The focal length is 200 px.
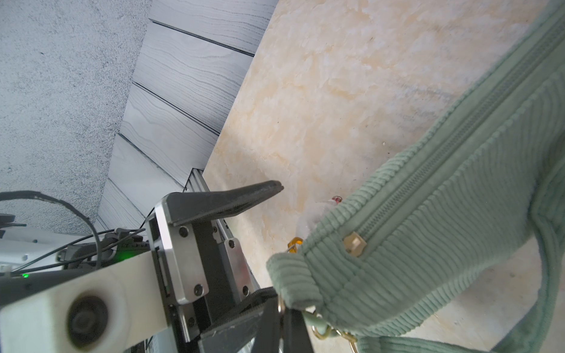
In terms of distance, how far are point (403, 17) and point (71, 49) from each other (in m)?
0.61

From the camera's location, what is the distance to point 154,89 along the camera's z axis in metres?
0.52

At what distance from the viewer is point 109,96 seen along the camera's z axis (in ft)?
1.62

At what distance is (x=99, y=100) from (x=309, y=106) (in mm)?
506

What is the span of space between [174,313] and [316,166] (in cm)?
26.2

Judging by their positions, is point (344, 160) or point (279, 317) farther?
point (344, 160)

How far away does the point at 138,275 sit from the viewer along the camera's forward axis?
108 mm

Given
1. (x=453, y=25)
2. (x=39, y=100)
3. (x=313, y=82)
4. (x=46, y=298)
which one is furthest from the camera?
(x=39, y=100)

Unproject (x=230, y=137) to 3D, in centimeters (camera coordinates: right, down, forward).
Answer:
(-13.8, -9.5, 54.3)

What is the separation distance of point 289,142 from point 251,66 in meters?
0.28

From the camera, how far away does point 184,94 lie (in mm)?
548

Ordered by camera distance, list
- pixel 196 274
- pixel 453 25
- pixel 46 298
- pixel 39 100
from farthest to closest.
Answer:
pixel 39 100
pixel 453 25
pixel 196 274
pixel 46 298

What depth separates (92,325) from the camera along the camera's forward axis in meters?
0.08

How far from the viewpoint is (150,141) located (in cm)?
57.3

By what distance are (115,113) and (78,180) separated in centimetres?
21.4

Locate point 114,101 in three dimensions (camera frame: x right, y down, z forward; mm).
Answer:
(-420, -173, 506)

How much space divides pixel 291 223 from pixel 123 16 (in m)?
0.54

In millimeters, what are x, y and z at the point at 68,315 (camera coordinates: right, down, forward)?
(-81, 49, 72)

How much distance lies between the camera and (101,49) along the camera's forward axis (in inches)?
17.58

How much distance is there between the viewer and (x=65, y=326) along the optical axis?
7.0 cm

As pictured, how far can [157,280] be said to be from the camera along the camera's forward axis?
0.389ft

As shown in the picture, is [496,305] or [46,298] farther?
[496,305]

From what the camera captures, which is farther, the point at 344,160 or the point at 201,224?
the point at 344,160
